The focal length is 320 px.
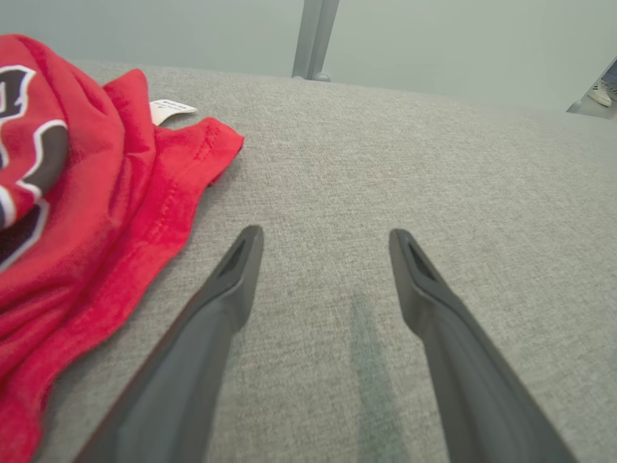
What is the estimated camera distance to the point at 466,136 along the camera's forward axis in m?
0.24

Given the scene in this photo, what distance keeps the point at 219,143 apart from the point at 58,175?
6.0 cm

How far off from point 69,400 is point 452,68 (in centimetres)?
80.1

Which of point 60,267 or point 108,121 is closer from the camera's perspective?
point 60,267

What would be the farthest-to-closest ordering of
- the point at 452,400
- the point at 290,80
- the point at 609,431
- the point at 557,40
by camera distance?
the point at 557,40, the point at 290,80, the point at 609,431, the point at 452,400

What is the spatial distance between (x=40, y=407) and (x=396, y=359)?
0.331ft

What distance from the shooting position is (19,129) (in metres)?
0.10

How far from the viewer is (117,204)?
0.329 feet

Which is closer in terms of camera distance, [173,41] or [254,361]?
[254,361]

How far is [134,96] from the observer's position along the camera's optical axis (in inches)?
5.67

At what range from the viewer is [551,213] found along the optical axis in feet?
0.62

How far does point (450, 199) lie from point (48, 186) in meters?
0.18

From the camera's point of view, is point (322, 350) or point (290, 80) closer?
point (322, 350)

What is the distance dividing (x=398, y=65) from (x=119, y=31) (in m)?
0.49

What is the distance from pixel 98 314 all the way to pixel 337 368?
2.93 inches

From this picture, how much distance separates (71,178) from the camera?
0.10 m

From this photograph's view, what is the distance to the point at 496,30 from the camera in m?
0.62

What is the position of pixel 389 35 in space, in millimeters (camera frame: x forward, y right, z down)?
(558, 149, -361)

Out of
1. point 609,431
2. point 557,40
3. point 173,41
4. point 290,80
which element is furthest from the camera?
point 557,40

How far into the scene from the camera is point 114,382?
0.283 ft

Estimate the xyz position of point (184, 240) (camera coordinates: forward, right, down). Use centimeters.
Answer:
(11.2, -4.4, 0.3)

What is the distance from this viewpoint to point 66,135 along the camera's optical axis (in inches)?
4.22

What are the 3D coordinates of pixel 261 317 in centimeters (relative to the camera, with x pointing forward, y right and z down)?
(10.8, -1.6, 2.9)
